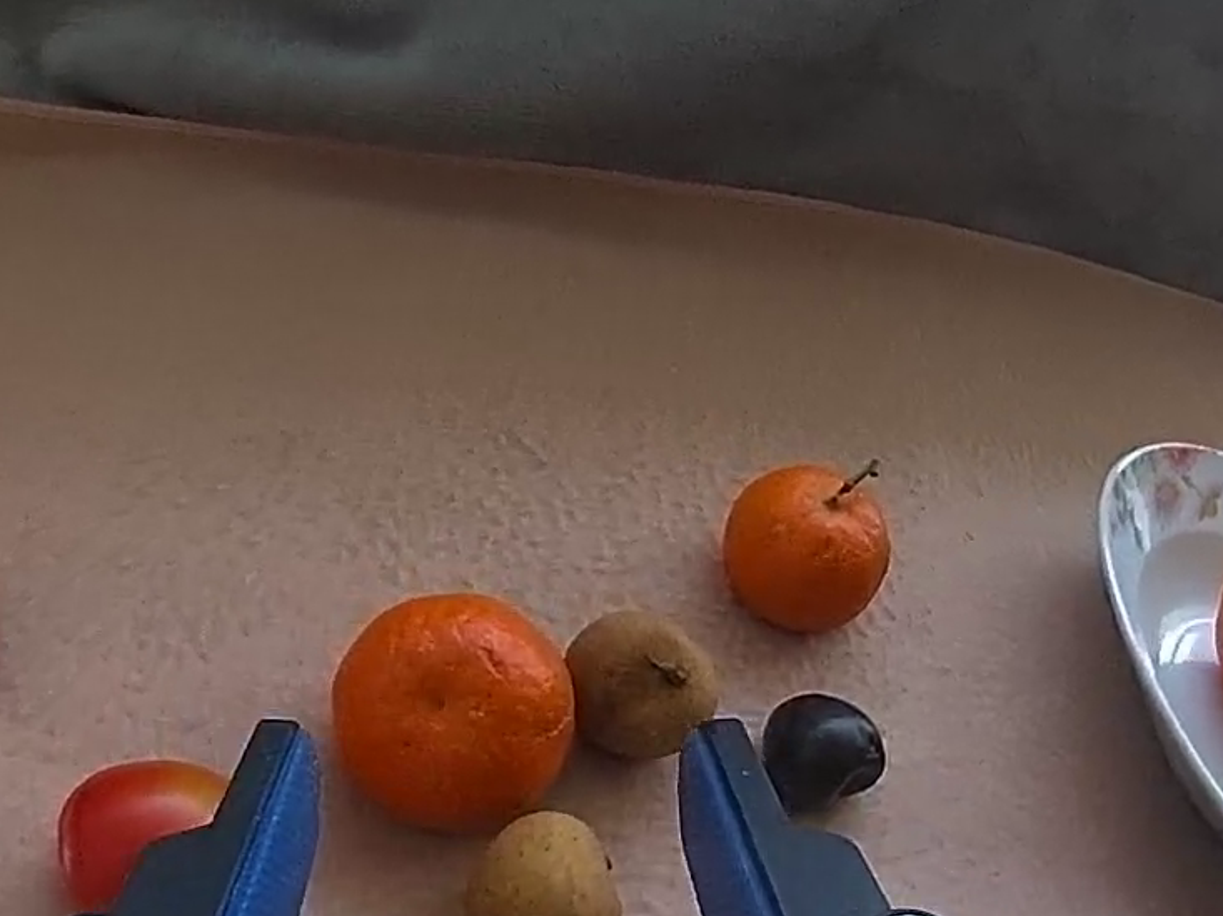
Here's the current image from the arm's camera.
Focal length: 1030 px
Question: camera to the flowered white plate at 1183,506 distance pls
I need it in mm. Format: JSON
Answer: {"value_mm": 262}

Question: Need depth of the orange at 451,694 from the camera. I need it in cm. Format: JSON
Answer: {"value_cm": 16.1}

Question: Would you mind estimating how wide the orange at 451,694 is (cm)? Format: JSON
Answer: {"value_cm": 4.0}

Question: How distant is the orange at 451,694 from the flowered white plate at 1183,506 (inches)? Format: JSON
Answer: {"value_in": 9.4}

